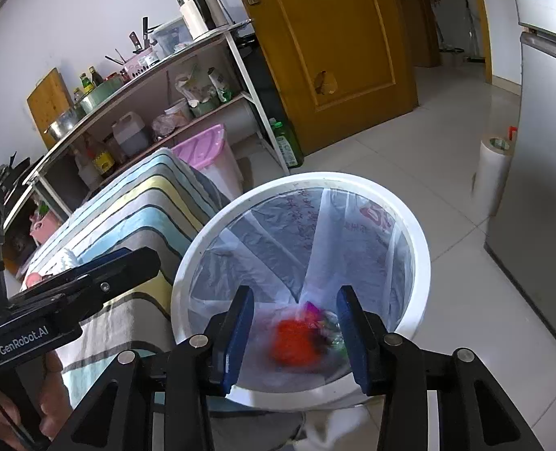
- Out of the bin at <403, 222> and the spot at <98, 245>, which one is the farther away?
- The spot at <98, 245>.
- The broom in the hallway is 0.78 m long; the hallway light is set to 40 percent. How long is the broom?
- 0.78 m
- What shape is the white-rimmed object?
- Round
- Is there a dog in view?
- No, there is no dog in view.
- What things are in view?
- Mirror, gripper, shelves, bottles, door, striped cloth
